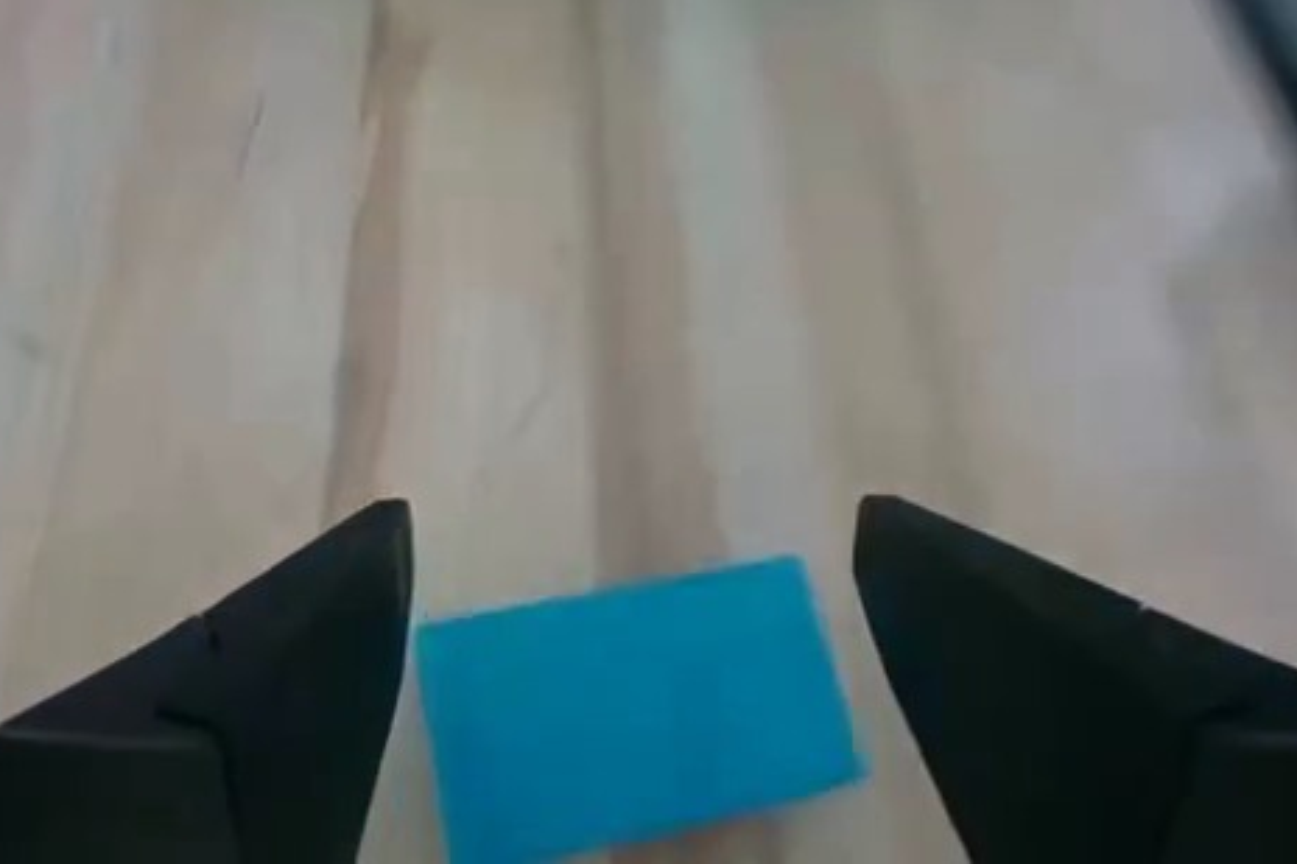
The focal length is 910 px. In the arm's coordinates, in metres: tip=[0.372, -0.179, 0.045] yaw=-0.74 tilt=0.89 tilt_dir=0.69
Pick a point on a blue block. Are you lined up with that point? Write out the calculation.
Blue block: pixel (635, 706)
Going straight down, the gripper lands at: (572, 612)
Gap right in the image ≈ 0.009 m
Gap up in the image ≈ -0.013 m
Image right, in the arm's axes = (cos(yaw), sin(yaw)) = (cos(-0.74), sin(-0.74)) = (0.738, -0.674)
Image up, in the arm's axes = (-sin(yaw), cos(yaw)) = (0.674, 0.738)
Move = gap right * image right + gap up * image up = 0.009 * (0.738, -0.674) + (-0.013) * (0.674, 0.738) = (-0.002, -0.016) m
Target = tip + move = (0.372, -0.179) + (-0.002, -0.016) = (0.370, -0.195) m
Length of the move = sqrt((-0.002)^2 + (-0.016)^2) = 0.016 m
Lined up (within 0.02 m)? 0.016 < 0.02, so yes
